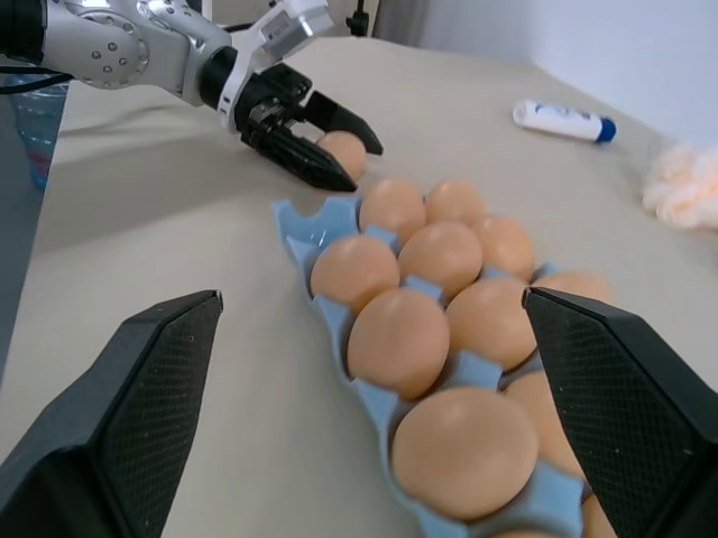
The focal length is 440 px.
Locate the carton with one point. (Use 'NOT_FOUND' if it's out of view.)
Answer:
column 297, row 241
I need to know: is the point at column 159, row 30 nearer the camera than the point at column 477, row 328 is? Answer yes or no.
Answer:
No.
how far between the point at column 193, row 284 and the point at column 504, row 322
Answer:
~167mm.
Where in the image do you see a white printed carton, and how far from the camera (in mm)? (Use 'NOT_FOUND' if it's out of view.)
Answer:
NOT_FOUND
